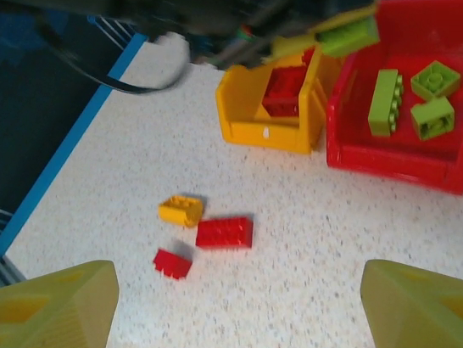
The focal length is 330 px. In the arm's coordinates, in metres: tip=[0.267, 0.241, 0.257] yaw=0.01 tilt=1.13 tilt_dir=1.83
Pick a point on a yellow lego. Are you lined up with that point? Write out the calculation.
Yellow lego: at (181, 210)
Spot straight below the gripper: (377, 345)
Error right in the picture ~ -0.183 m
Error up in the picture ~ 0.146 m
Picture right, in the arm's axes = (cos(yaw), sin(yaw)) = (cos(0.01), sin(0.01)) = (1.000, 0.010)
Picture up, in the arm's axes = (-sin(yaw), cos(yaw)) = (-0.010, 1.000)
Move = error right * picture right + error up * picture up = -0.183 * (1.000, 0.010) + 0.146 * (-0.010, 1.000) = (-0.184, 0.144) m
Goal = tip + move = (0.267, 0.241) + (-0.184, 0.144) = (0.083, 0.385) m
Distance to move = sqrt((-0.184)**2 + 0.144**2) = 0.234 m
Lined up (within 0.02 m)? 0.234 >= 0.02, so no
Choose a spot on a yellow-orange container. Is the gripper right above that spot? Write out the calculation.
Yellow-orange container: at (266, 129)
Spot straight below the gripper: (377, 345)
Error right in the picture ~ -0.063 m
Error up in the picture ~ 0.216 m
Picture right, in the arm's axes = (cos(yaw), sin(yaw)) = (cos(0.01), sin(0.01)) = (1.000, 0.010)
Picture up, in the arm's axes = (-sin(yaw), cos(yaw)) = (-0.010, 1.000)
Move = error right * picture right + error up * picture up = -0.063 * (1.000, 0.010) + 0.216 * (-0.010, 1.000) = (-0.065, 0.215) m
Goal = tip + move = (0.267, 0.241) + (-0.065, 0.215) = (0.202, 0.456) m
Distance to move = sqrt((-0.065)**2 + 0.215**2) = 0.225 m
Lined up (within 0.02 m)? 0.225 >= 0.02, so no
